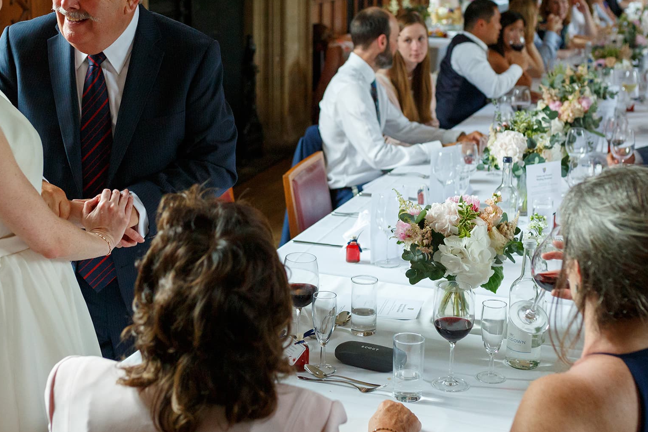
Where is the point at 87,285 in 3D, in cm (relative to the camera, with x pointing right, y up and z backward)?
(-65, -19, -242)

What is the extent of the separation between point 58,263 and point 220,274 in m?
0.85

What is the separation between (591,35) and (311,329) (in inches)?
305

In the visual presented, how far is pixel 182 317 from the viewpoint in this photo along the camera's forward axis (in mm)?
1216

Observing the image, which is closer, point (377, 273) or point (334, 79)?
point (377, 273)

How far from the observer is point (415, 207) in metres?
2.21

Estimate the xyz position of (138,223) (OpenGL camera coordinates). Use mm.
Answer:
(-457, -18, -2179)

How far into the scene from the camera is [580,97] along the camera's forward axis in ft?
12.7

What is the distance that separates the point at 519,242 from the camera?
2159 millimetres

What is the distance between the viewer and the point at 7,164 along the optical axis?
1.67 m

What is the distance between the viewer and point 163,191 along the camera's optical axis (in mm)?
2299

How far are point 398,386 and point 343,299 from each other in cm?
51

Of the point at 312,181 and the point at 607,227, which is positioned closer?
the point at 607,227

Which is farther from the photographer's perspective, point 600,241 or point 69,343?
point 69,343

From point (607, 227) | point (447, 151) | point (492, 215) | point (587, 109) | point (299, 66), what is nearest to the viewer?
point (607, 227)

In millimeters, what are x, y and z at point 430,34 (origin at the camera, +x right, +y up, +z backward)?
(1103, 1885, -9116)

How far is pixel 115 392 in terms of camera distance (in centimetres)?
132

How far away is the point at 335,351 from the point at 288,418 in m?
0.75

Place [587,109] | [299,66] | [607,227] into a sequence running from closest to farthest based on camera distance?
[607,227]
[587,109]
[299,66]

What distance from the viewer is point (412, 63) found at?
4867mm

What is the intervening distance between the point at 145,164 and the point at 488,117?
10.4 feet

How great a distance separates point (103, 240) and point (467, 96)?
411 cm

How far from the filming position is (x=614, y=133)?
3602 mm
